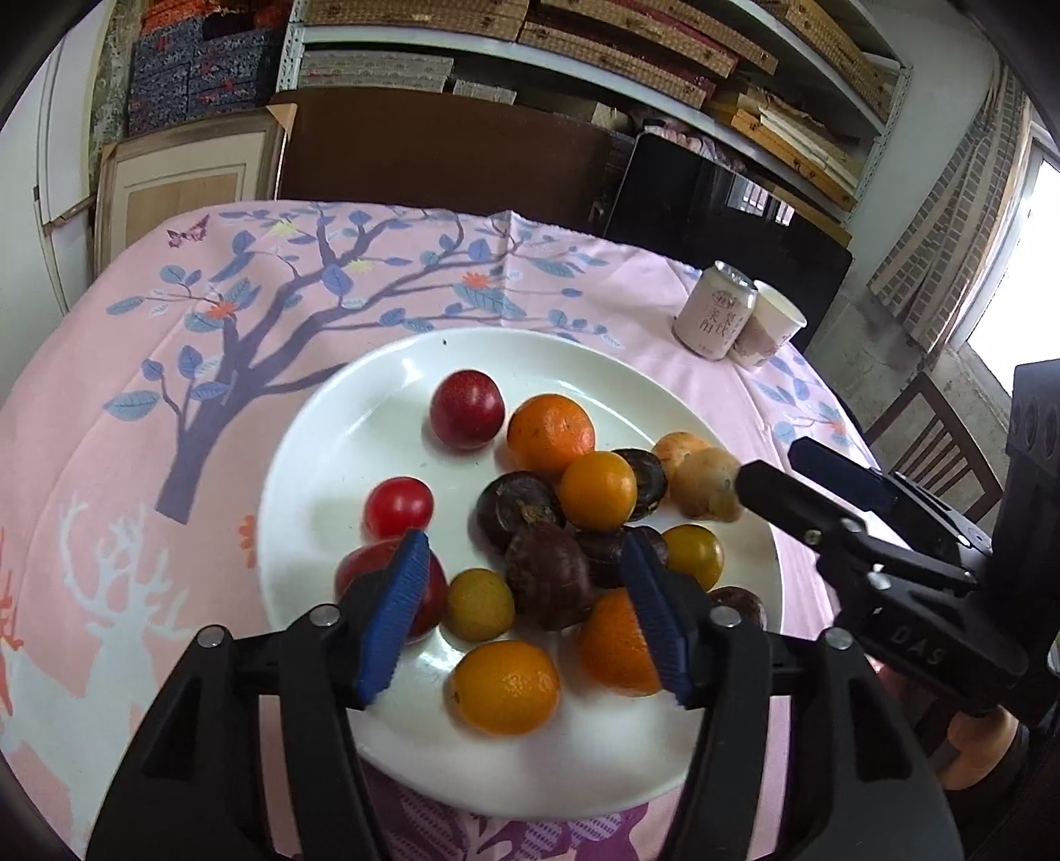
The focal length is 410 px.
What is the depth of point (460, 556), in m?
0.176
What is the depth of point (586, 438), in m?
0.200
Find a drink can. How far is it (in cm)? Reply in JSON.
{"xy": [719, 306], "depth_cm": 34.6}
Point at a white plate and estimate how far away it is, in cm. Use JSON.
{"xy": [609, 752], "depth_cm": 12.6}
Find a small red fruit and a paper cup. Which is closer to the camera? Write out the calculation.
Small red fruit: at (465, 405), depth: about 19.4 cm
Paper cup: at (774, 321), depth: about 34.9 cm
Comparison: 19.4 < 34.9
Answer: small red fruit
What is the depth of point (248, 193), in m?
0.689
